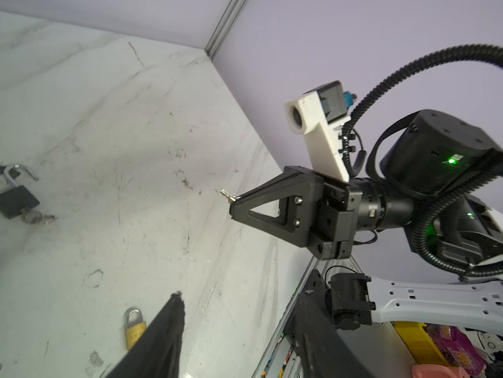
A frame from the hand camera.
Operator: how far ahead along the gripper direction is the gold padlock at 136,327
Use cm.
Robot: 11.2 centimeters
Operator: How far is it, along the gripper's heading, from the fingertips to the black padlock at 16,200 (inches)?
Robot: 6.5 inches
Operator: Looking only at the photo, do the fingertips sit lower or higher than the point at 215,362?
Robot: higher
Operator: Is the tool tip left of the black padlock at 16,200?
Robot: nope
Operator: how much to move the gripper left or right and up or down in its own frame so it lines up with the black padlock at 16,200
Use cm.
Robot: 27.2 centimeters left and 4.2 centimeters down
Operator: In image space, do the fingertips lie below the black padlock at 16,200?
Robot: yep
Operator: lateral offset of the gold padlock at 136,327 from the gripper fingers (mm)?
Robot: 138 millimeters left
